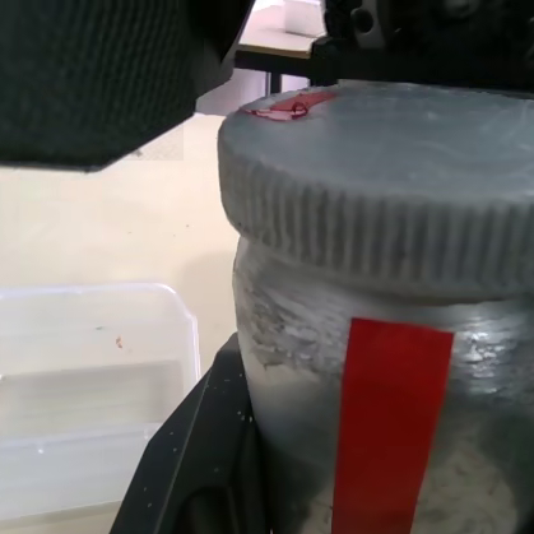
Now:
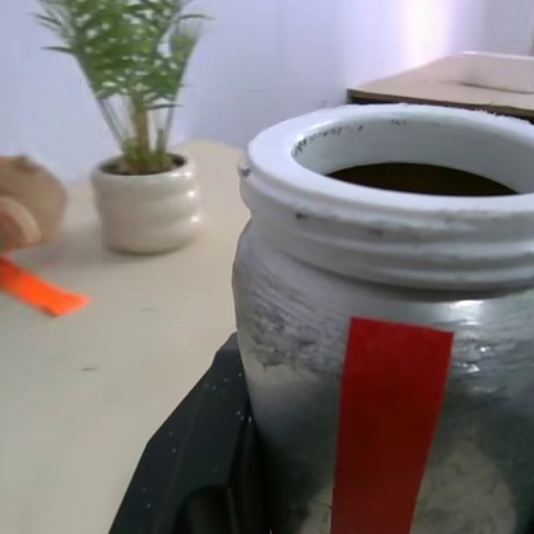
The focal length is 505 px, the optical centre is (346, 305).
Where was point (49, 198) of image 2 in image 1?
out of view
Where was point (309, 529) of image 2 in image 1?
on the gripper
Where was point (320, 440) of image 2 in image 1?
on the gripper
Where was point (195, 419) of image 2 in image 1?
on the gripper
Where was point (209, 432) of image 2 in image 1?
on the gripper
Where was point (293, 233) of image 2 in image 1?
moved
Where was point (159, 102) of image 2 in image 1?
out of view
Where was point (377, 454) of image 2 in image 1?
on the gripper
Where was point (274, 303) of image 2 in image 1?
moved
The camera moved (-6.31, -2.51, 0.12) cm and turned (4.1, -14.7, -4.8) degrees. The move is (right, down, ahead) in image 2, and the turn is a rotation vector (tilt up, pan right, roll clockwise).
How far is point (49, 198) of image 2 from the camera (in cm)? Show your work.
Match in image 1: out of view, so can't triangulate
Estimated depth ≈ 41.9 cm
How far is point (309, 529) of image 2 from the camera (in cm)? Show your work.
Match in image 1: it moves with the camera, so can't triangulate
Estimated depth ≈ 6.5 cm
